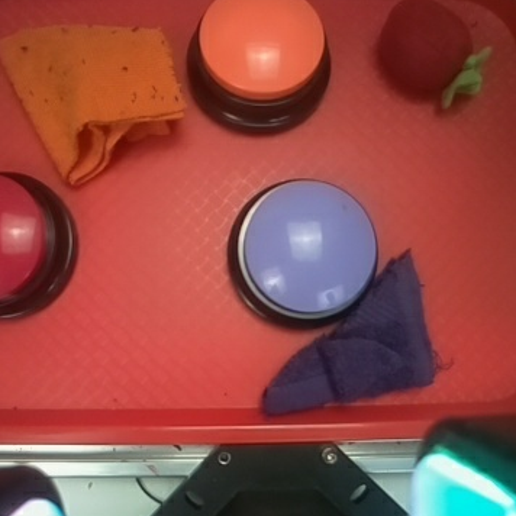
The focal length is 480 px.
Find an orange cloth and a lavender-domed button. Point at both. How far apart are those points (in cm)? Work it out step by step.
Orange cloth: at (93, 89), depth: about 26.3 cm
Lavender-domed button: at (309, 250), depth: about 26.8 cm
Gap across the image: about 15.1 cm
Depth gap = 26.8 - 26.3 = 0.5 cm
Straight-line distance = sqrt(gap across the image^2 + depth gap^2) = sqrt(15.1^2 + 0.5^2) = 15.1 cm
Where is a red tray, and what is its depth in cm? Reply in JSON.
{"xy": [165, 390], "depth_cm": 29.4}
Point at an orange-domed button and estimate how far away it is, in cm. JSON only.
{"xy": [263, 52], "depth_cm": 27.5}
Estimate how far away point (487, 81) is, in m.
0.314
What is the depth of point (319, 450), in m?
0.279
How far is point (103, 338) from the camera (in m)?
0.295
